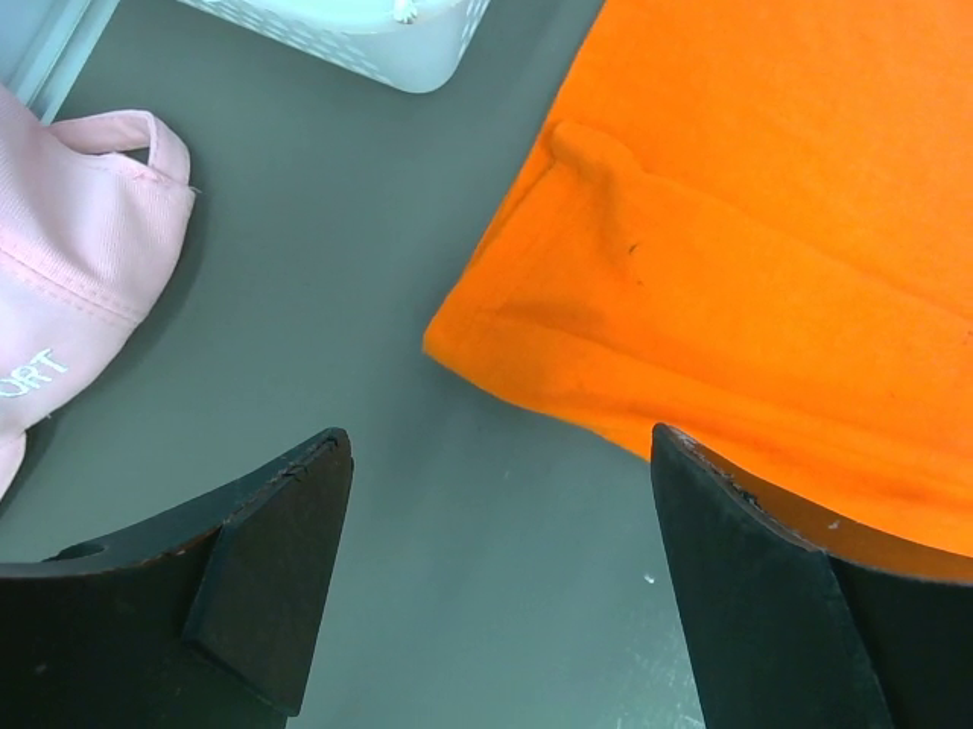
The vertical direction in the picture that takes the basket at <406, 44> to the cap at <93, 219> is down.
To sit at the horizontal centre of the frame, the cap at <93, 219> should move right.
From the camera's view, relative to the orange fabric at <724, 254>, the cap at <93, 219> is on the left.
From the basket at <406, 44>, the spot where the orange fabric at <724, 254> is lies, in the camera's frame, 12.0 centimetres right, 6.1 centimetres down and 4.1 centimetres forward.
